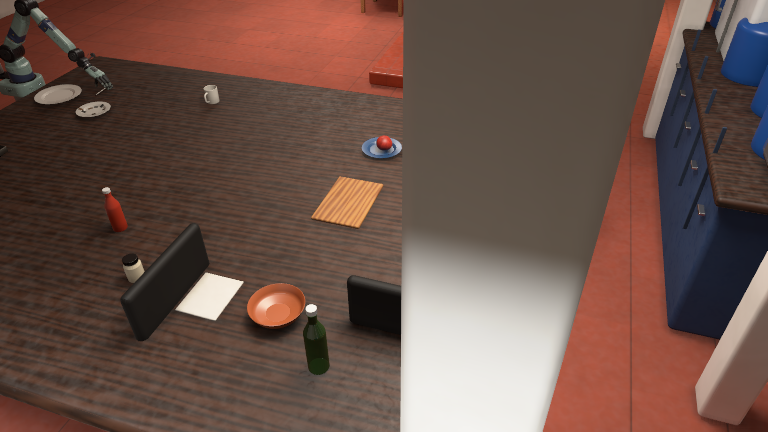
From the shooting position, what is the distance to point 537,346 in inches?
23.00

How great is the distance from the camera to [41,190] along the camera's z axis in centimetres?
289.0

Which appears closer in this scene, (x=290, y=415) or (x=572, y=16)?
(x=572, y=16)

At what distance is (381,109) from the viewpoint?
351.6 centimetres

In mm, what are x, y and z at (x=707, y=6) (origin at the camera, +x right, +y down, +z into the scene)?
(2232, -1445, 3967)

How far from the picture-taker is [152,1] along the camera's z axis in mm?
7558

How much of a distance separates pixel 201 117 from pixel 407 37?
3.26 metres

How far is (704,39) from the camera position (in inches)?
154.69

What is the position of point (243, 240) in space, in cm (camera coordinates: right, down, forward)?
(-62.7, 10.9, 256.5)

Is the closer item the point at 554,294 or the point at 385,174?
the point at 554,294

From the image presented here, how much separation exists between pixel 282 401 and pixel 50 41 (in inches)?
247.49

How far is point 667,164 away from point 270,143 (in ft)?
8.77

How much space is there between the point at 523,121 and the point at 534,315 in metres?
0.21

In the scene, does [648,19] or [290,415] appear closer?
[648,19]

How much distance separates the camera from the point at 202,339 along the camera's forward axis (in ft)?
6.97

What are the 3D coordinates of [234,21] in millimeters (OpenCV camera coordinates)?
(-1801, -2343, 6927)

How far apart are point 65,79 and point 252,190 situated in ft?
6.59

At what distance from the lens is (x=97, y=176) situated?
298.2 centimetres

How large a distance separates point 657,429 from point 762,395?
1.959ft

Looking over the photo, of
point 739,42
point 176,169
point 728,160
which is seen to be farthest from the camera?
point 739,42

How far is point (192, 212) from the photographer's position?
2.73 meters

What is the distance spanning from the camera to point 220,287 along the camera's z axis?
91.55 inches

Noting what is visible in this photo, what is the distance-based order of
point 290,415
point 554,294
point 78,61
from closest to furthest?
point 554,294 < point 290,415 < point 78,61
